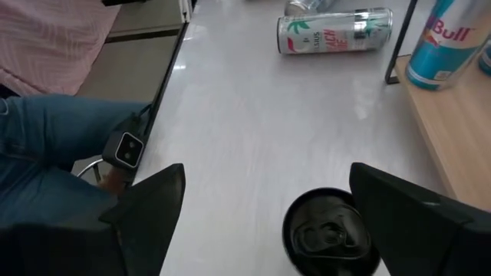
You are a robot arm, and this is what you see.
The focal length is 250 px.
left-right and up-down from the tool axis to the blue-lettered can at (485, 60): 25.2 centimeters right and 3.9 centimeters up
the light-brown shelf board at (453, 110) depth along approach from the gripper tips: 16.3 centimeters
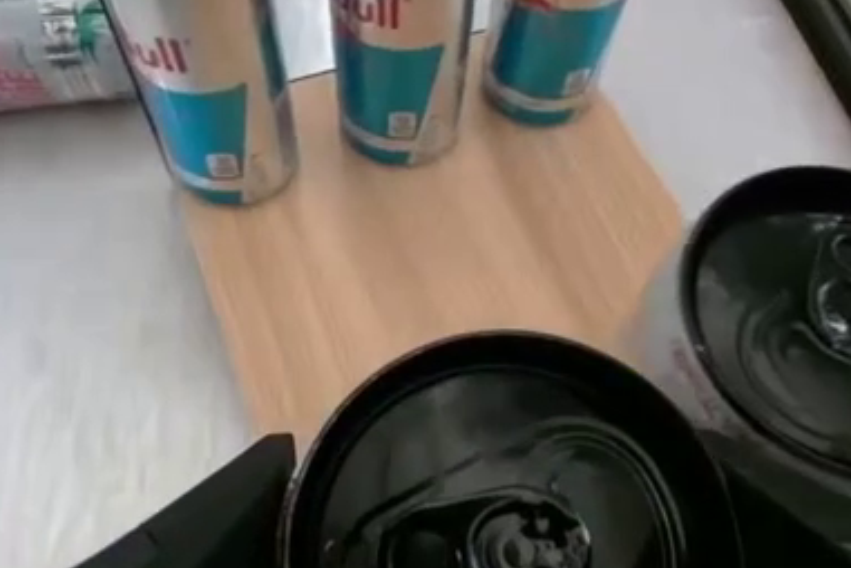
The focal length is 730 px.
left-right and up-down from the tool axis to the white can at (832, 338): 5.2 centimeters right and 2.0 centimeters up
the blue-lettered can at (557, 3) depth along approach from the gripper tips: 19.6 centimeters
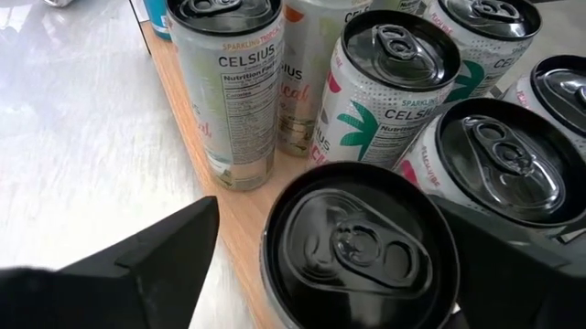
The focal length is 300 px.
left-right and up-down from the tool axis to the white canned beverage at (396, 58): 3.7 centimeters right and 5.3 centimeters up
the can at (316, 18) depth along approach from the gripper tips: 8.3 centimeters
